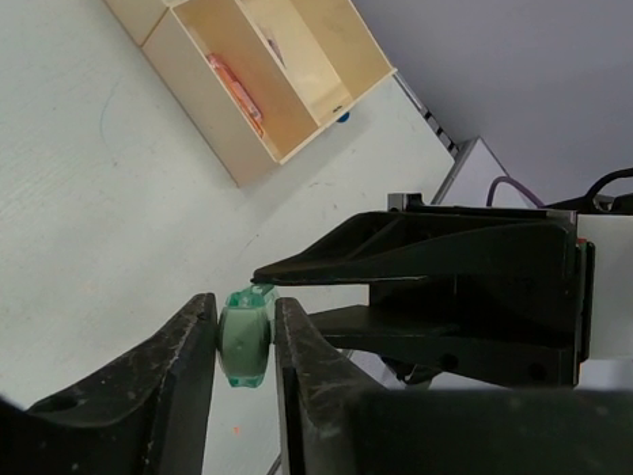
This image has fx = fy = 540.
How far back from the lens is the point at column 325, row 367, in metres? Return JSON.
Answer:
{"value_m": 0.093}
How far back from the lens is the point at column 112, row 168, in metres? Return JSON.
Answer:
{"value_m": 0.459}
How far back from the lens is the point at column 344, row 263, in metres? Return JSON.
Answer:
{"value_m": 0.221}
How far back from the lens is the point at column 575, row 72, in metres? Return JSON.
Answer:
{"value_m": 0.691}
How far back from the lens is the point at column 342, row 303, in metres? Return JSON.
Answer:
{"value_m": 0.595}
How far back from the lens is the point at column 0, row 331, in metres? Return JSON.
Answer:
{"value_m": 0.375}
